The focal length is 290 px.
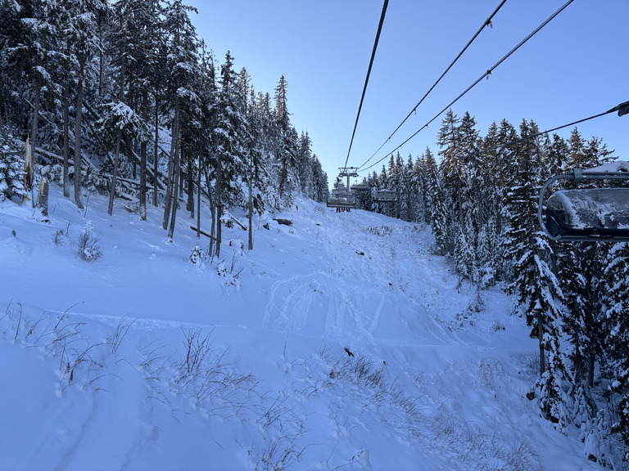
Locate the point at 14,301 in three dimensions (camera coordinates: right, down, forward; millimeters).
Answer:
(-5468, 1201, 5250)

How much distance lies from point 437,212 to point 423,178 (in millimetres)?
26341

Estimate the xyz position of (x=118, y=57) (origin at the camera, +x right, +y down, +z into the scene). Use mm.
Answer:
(-13252, -12034, 19469)

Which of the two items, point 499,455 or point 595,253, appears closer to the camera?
point 499,455

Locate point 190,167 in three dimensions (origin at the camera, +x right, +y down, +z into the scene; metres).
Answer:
(-10.35, -5.71, 24.05)

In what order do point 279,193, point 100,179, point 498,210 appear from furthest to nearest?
point 279,193 → point 498,210 → point 100,179

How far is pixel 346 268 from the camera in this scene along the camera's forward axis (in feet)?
83.0

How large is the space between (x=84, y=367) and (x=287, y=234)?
29134 millimetres

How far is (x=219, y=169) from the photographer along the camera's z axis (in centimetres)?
1906

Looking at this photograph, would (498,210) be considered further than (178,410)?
Yes

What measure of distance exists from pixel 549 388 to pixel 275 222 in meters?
28.1

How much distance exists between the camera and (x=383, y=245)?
3528cm

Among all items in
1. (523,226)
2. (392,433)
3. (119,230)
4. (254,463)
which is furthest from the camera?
(119,230)

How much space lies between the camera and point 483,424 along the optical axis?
8.55m

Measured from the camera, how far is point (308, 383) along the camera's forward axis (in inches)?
241

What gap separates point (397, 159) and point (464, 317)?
200ft

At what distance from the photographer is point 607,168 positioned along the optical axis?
10.2 ft

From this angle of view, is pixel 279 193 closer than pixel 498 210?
No

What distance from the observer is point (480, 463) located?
5.55 m

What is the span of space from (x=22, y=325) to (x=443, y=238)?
1387 inches

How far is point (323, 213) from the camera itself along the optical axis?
163 ft

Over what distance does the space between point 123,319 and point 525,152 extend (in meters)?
34.1

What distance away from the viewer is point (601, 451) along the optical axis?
9297 millimetres
